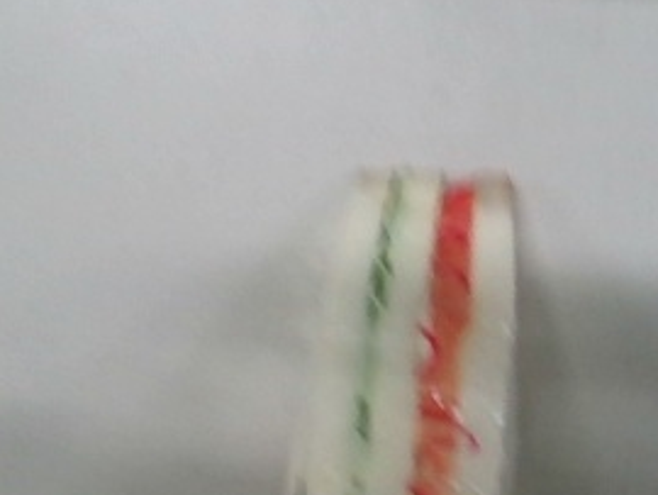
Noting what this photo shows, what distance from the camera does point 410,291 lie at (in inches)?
9.85

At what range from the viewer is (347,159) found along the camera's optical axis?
29.1 centimetres

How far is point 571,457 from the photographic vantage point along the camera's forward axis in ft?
0.981

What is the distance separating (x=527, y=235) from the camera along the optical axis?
0.949 ft

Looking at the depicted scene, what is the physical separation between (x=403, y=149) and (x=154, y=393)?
0.373 feet

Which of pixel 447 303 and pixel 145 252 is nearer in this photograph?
pixel 447 303

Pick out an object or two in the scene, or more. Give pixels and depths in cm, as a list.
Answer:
- cream tray (64, 201): 30.3 cm
- sandwich (405, 432): 22.9 cm

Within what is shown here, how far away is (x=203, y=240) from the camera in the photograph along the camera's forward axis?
30.0 centimetres

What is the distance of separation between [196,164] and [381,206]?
6.1cm

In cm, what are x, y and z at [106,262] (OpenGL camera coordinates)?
(-7.2, -0.5, -30.4)

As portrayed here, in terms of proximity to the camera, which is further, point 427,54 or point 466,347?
point 427,54

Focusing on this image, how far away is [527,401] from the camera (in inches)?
11.72

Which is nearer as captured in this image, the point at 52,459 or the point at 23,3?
the point at 23,3

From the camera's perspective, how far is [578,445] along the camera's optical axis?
29.8cm

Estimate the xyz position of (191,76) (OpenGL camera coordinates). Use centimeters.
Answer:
(-4.2, 5.2, -29.2)

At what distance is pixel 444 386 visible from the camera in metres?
0.235

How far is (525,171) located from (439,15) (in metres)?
0.052

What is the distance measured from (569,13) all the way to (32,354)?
200 millimetres
